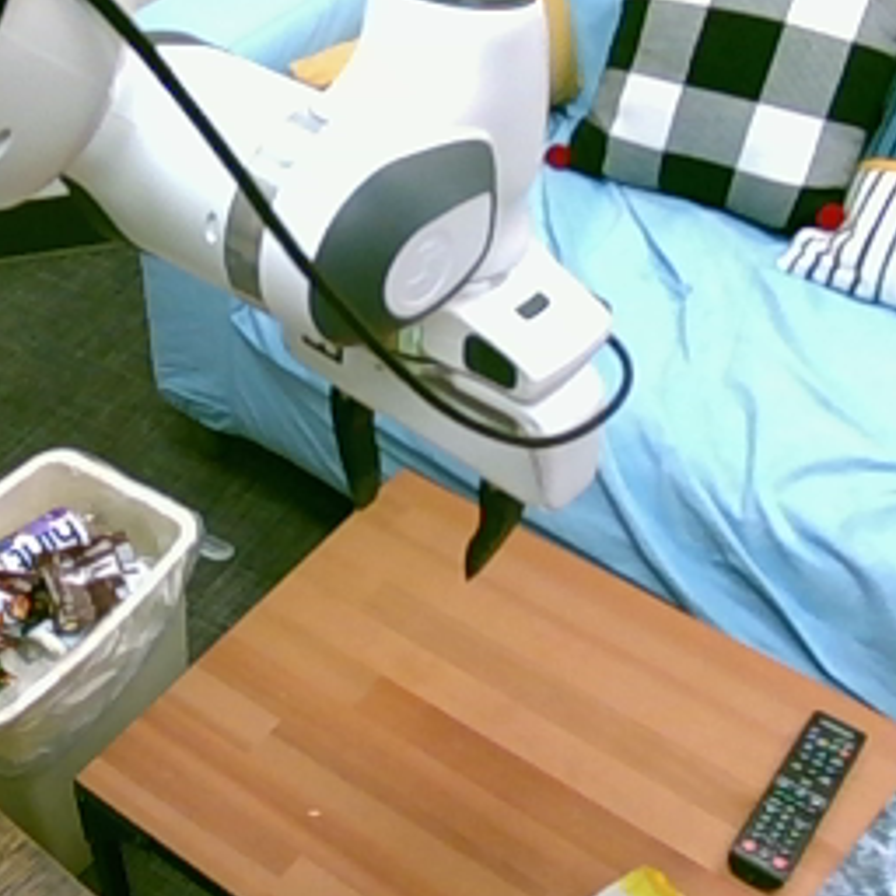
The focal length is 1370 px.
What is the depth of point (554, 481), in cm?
68.7
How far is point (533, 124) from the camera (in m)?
0.604
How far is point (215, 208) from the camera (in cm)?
56.9
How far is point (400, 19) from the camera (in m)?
0.561
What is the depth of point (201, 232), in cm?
58.0
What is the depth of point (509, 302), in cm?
65.6
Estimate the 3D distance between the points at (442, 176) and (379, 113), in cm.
3.6
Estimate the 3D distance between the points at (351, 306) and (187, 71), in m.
0.129
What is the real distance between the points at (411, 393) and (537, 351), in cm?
10.6
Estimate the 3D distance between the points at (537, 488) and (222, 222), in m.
0.230
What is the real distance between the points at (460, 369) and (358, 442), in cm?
14.3
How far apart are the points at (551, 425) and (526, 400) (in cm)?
1.7
